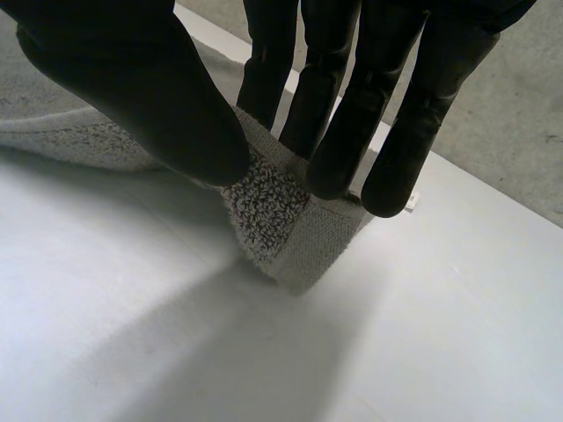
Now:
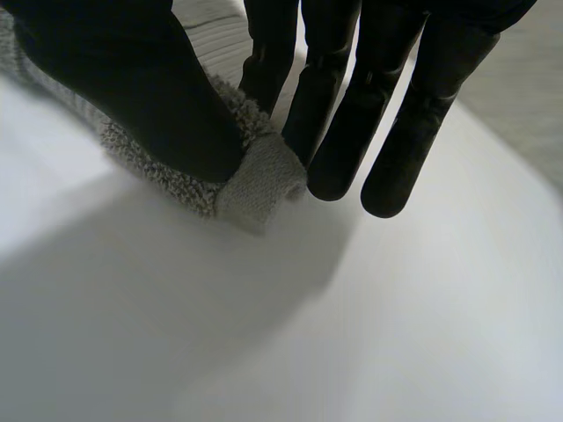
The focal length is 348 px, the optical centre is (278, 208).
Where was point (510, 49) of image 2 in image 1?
[555, 156]
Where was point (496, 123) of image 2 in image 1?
[558, 218]
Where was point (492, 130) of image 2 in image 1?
[555, 224]
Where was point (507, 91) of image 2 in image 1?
[561, 190]
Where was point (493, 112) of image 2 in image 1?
[552, 208]
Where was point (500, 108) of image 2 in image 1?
[559, 204]
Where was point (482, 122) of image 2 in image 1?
[543, 218]
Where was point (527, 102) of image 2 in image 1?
out of view
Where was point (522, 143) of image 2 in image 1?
out of view
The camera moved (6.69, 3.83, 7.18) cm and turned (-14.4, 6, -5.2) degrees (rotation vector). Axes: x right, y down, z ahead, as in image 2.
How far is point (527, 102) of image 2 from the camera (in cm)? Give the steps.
Same point in image 1: out of view, so can't triangulate
Depth ≈ 49.0 cm
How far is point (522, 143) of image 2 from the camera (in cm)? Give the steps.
Same point in image 1: out of view, so can't triangulate
Depth ≈ 51.5 cm
